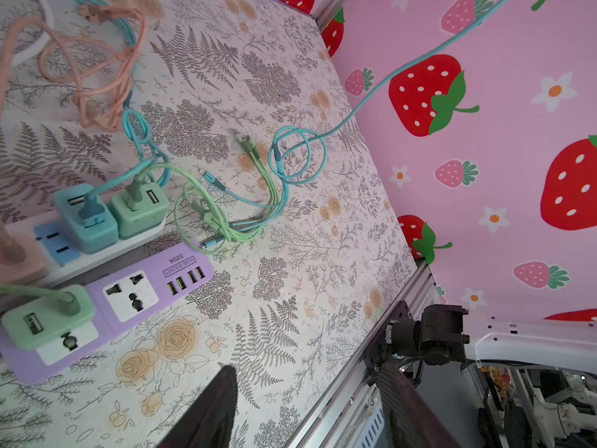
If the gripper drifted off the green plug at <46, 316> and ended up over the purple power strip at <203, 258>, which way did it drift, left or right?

right

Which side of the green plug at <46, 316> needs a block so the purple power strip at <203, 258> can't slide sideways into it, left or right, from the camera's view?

right

